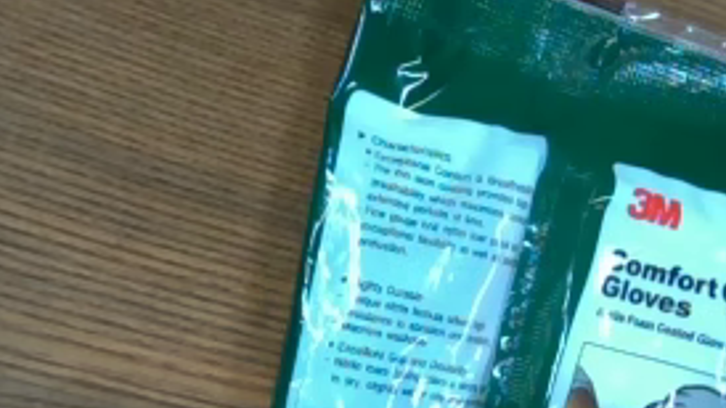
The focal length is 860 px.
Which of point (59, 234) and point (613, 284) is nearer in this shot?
point (59, 234)

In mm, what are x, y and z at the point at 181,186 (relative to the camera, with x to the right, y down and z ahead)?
(-43, -4, 203)

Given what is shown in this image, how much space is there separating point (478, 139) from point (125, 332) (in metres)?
0.096

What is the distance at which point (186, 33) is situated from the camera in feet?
0.671

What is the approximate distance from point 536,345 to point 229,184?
0.086m

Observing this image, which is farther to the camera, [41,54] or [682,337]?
[682,337]

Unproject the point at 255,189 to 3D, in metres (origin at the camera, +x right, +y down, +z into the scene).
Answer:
(-0.026, -0.003, 0.209)

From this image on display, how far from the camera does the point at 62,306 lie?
193 mm

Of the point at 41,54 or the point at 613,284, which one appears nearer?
the point at 41,54

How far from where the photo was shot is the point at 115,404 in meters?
0.196

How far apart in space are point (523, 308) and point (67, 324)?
10.9 cm

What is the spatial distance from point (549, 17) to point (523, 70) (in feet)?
0.054

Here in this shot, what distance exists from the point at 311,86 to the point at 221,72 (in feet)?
0.074

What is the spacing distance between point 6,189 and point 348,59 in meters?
0.084

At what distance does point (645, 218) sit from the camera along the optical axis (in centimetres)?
22.5

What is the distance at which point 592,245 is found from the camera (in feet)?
0.722

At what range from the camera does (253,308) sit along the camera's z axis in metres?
0.208

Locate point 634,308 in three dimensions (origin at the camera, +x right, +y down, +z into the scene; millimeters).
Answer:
(69, 27, 224)

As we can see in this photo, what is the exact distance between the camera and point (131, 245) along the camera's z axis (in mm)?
198

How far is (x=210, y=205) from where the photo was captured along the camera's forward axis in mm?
205

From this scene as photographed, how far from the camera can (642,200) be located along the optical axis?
225 mm
